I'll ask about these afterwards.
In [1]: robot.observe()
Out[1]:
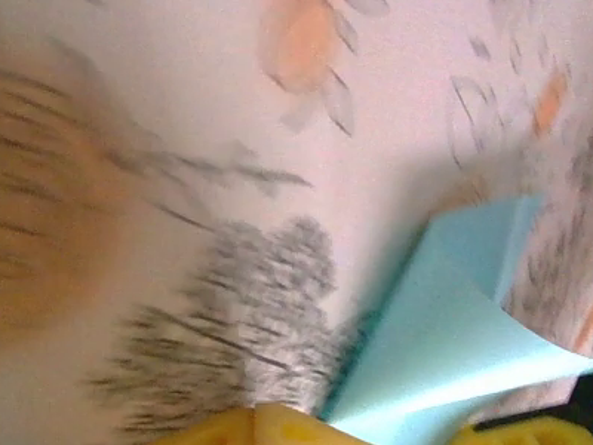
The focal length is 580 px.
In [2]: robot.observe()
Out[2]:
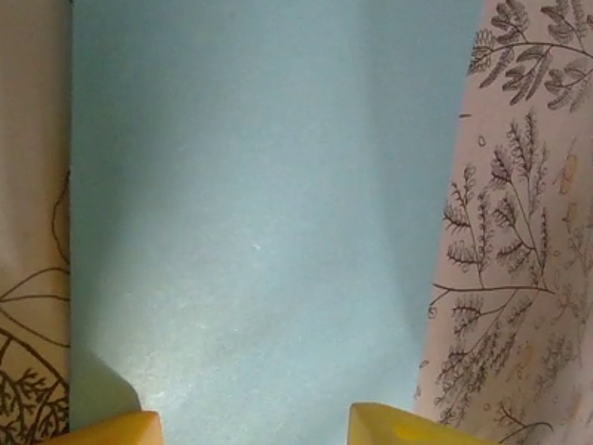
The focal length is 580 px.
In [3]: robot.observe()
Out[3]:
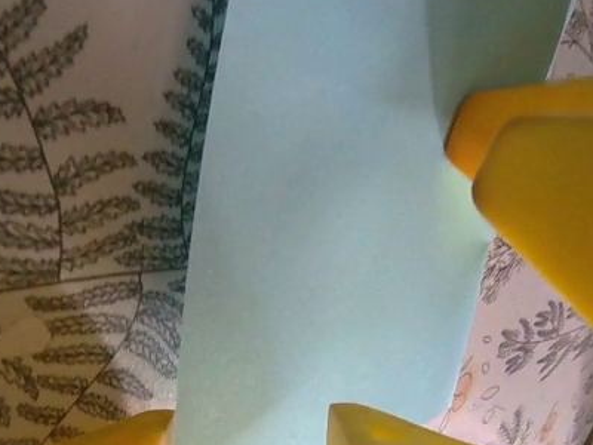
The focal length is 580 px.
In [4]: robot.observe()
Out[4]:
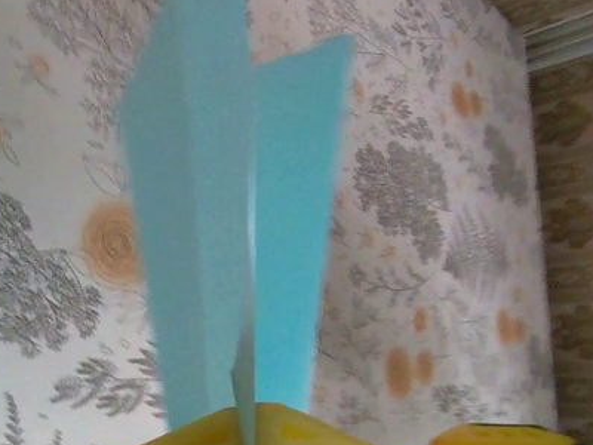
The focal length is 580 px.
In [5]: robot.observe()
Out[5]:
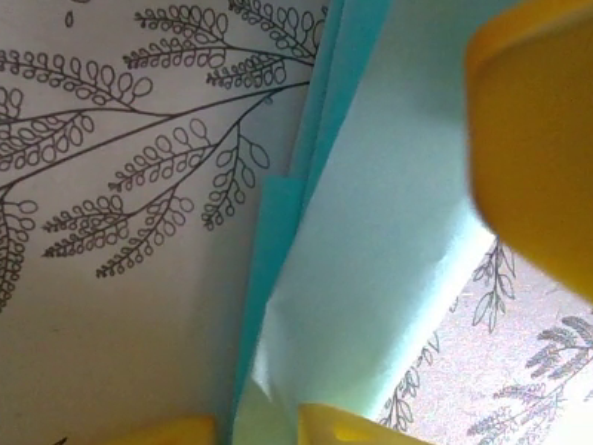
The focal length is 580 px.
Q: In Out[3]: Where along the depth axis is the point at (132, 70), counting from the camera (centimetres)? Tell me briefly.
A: In camera coordinates, the point at (132, 70) has a depth of 7.0 cm.
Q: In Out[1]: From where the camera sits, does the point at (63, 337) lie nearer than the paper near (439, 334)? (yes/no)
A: Yes
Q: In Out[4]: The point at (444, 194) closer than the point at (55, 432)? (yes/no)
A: No
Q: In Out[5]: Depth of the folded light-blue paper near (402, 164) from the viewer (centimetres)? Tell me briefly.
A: The folded light-blue paper near (402, 164) lies at roughly 8.4 cm from the camera.
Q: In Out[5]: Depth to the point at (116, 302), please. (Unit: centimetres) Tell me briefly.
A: From the lens, the point at (116, 302) is about 8.3 cm away.
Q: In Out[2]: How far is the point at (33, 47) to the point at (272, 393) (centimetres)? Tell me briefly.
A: The distance of the point at (33, 47) from the point at (272, 393) is about 7.7 cm.
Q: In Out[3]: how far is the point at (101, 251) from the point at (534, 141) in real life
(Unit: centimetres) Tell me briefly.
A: The distance from the point at (534, 141) to the point at (101, 251) is 6.0 cm.
